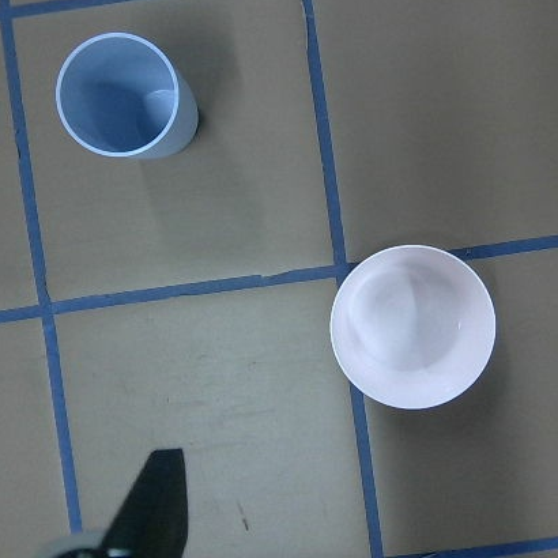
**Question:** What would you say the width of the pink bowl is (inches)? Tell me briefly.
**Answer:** 4.8 inches wide.

